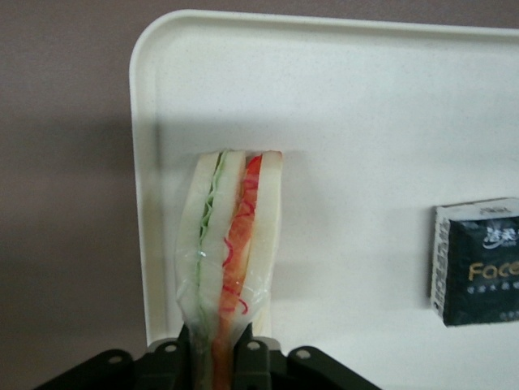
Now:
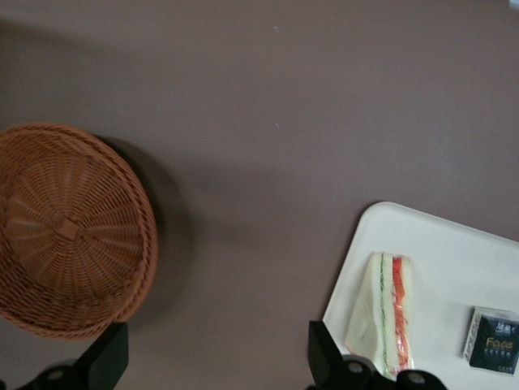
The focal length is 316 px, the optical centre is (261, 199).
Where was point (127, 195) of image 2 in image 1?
out of view
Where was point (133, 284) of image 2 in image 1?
out of view
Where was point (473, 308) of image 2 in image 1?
[433, 211]
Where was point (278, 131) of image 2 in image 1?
out of view
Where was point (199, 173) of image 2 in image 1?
out of view
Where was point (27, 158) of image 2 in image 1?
out of view
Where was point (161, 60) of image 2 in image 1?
out of view
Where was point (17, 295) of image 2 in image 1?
out of view
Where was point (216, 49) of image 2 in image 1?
out of view
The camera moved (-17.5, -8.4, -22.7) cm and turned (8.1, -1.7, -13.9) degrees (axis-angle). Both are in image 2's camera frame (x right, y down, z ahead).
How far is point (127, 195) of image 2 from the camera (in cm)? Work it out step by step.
Same point in image 1: out of view, so can't triangulate
Estimated depth ~ 42.9 cm
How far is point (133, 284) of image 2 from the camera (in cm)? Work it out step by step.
Same point in image 1: out of view, so can't triangulate
Estimated depth ~ 42.6 cm
